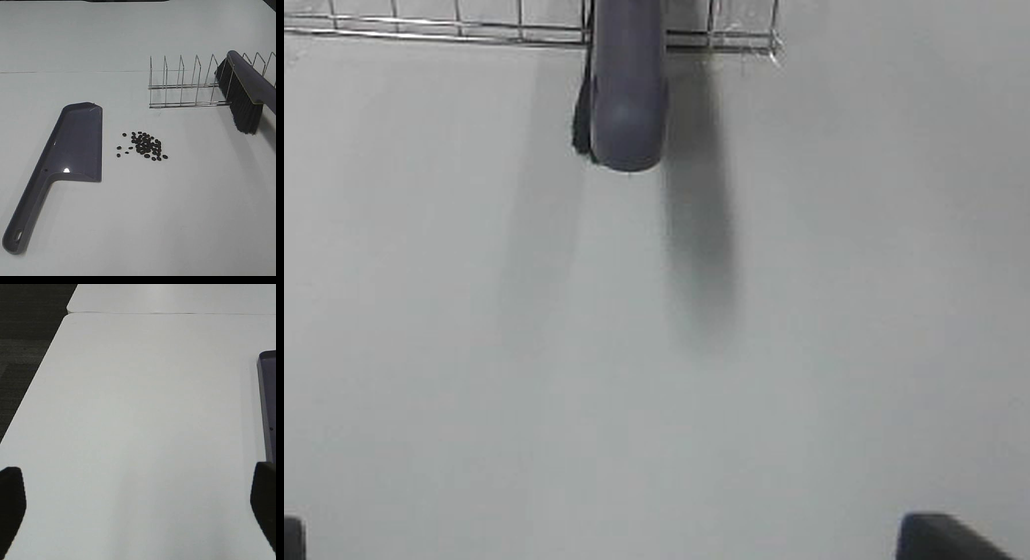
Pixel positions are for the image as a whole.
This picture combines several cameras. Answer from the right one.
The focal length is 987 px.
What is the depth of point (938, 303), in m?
0.458
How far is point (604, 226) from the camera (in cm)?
48.8
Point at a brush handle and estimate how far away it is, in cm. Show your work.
Position in the image: (629, 29)
Edges: (590, 25), (665, 31)
Apparent size = √((665 − 590)² + (31 − 25)²) = 75 px
True size ≈ 2.8 cm
Distance from the camera = focal length × true size / apparent size = 987 × 2.8 / 75 = 36.8 cm
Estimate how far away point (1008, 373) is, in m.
0.433
